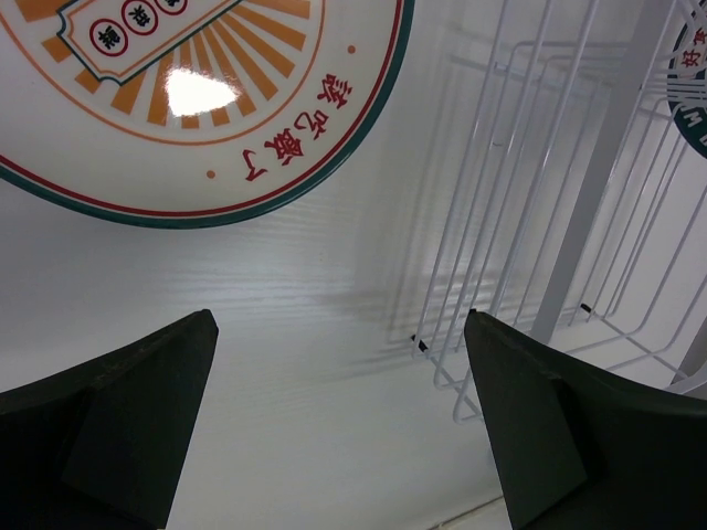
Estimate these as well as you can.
Question: What depth would a depth sensor at the camera report for the spot at pixel (207,245)? No need to be exact.
Answer: approx. 21 centimeters

Question: What depth would a depth sensor at the camera report for the spot at pixel (407,413)? No need to be exact.
Answer: approx. 36 centimeters

Question: What depth would a depth sensor at the camera report for the spot at pixel (90,182)? No need to be exact.
Answer: approx. 17 centimeters

Question: What depth would a depth sensor at the camera report for the spot at pixel (447,156)? No need to be exact.
Answer: approx. 27 centimeters

Question: What depth would a depth sensor at the camera report for the spot at pixel (259,118)? No need to be exact.
Answer: approx. 20 centimeters

